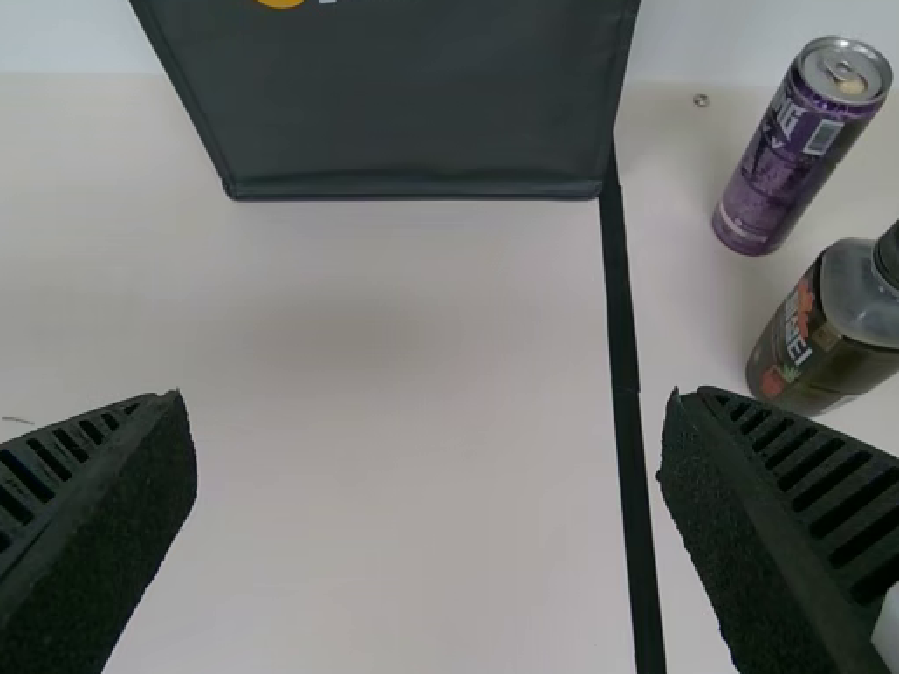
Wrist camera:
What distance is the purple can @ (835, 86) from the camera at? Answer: approx. 391mm
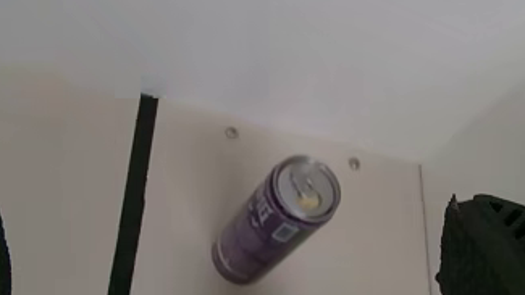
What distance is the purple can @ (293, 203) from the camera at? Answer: approx. 463mm
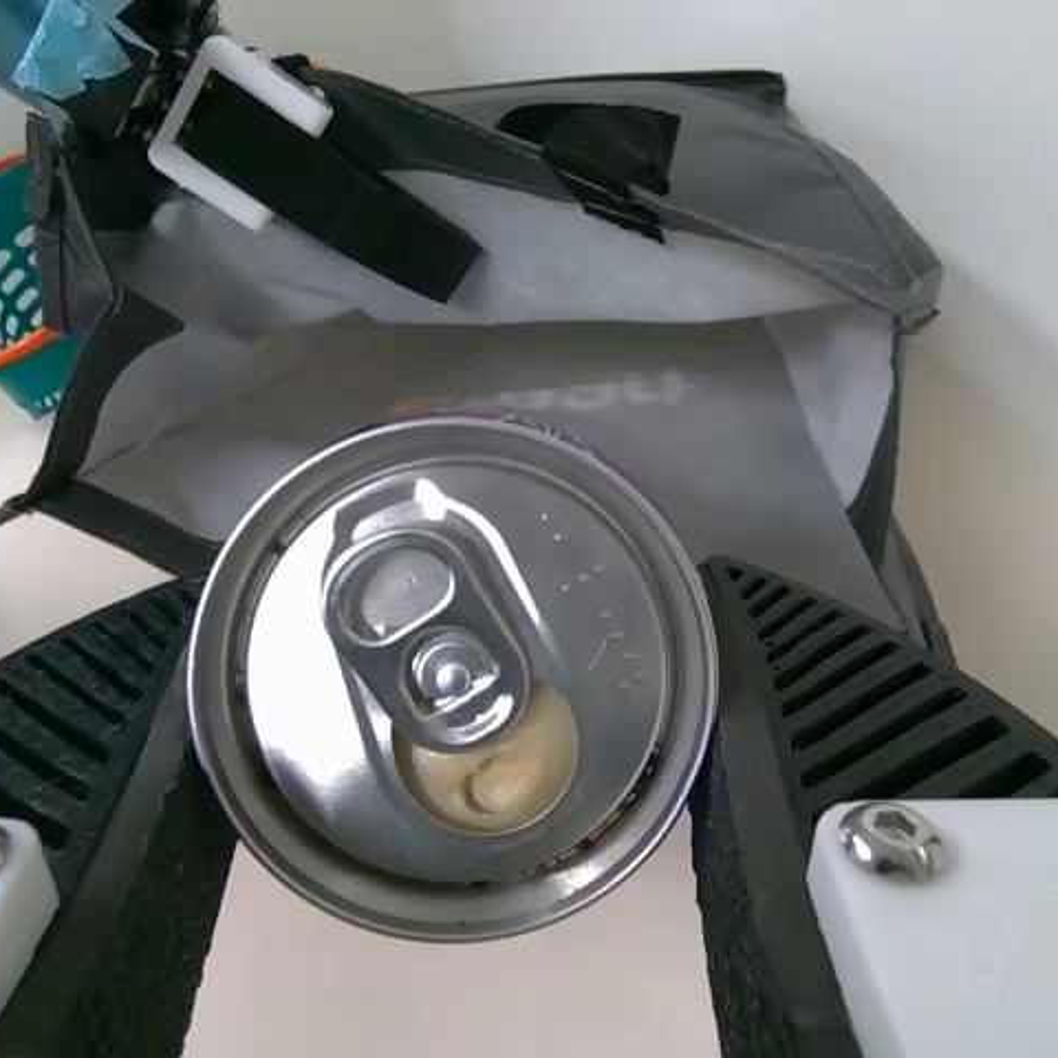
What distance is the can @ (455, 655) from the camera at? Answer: approx. 86mm
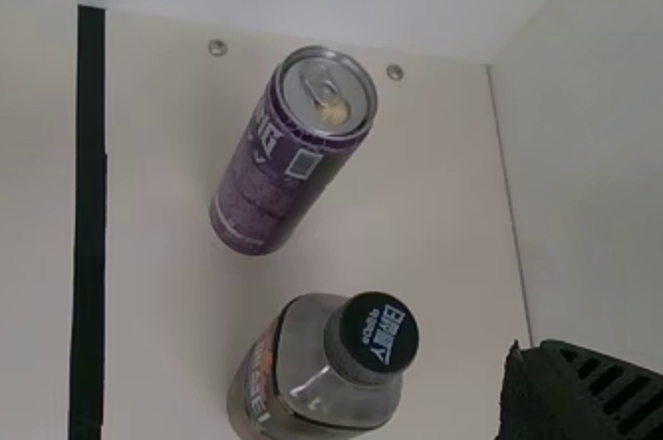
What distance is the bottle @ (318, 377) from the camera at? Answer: approx. 360mm
